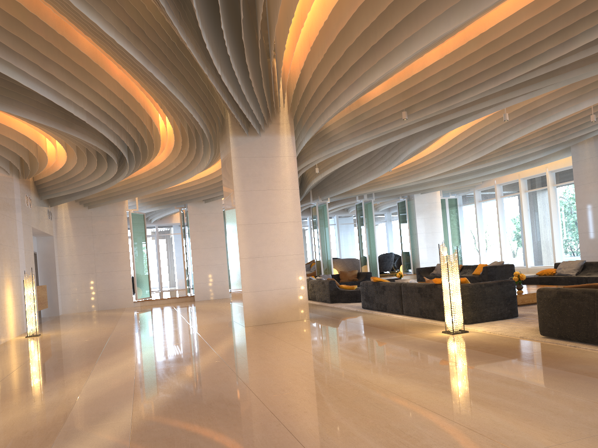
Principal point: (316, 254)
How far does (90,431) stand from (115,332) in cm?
694

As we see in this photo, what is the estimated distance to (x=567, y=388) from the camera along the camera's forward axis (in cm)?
387

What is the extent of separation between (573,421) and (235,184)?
743 cm

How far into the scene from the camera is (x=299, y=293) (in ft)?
32.3

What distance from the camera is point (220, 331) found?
910 cm

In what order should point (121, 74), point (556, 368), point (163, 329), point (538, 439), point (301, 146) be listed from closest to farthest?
point (538, 439), point (556, 368), point (121, 74), point (163, 329), point (301, 146)

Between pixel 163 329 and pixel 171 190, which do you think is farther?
pixel 171 190

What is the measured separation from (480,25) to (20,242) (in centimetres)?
1092

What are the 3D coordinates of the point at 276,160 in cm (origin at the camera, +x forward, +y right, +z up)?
(979, -76, 177)

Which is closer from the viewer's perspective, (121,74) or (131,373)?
(131,373)

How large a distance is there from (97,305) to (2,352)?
9.42 meters

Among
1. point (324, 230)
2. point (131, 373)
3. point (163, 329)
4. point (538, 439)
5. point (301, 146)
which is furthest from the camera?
point (324, 230)

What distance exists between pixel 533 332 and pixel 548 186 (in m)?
13.0

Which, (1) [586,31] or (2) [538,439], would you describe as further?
(1) [586,31]

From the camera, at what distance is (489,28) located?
6.70 m

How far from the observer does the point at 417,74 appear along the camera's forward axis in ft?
27.4

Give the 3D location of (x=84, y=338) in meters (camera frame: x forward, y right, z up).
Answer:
(9.82, -4.41, -1.60)

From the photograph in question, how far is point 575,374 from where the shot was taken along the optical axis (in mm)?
4249

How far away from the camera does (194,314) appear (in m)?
13.2

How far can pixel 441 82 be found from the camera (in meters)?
8.34

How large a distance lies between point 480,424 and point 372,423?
0.69 m

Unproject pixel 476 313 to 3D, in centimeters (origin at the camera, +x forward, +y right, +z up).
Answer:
(742, 229, -86)

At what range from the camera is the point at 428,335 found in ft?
22.4
